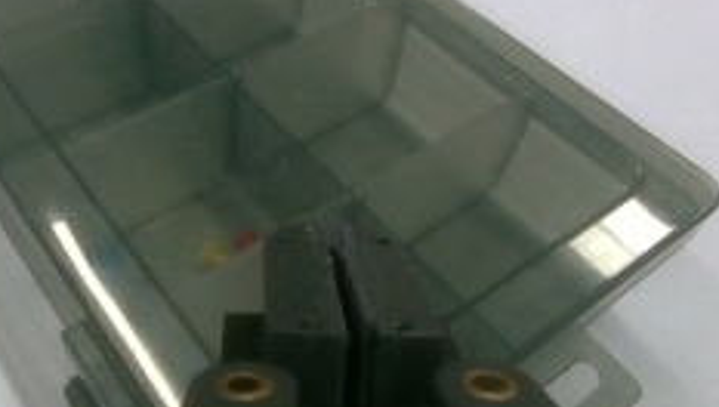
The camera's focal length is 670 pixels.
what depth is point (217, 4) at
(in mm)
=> roughly 216 mm
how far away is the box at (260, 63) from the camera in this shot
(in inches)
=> roughly 6.9 in
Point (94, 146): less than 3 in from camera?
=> no
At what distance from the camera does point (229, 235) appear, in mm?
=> roughly 188 mm
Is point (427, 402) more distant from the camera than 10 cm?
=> no
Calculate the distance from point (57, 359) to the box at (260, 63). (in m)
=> roughly 0.092 m
